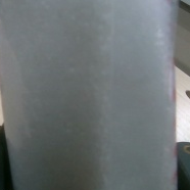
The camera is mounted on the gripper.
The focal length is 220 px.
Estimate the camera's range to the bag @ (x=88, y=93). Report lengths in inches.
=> approx. 2.2 inches
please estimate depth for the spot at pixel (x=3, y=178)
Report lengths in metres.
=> approx. 0.061 metres
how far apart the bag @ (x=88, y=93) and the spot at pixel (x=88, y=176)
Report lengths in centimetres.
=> approx. 2.2 centimetres
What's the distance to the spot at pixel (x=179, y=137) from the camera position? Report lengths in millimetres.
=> approx. 297 millimetres
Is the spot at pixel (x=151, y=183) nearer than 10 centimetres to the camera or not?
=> yes
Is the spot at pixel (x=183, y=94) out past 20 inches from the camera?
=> no
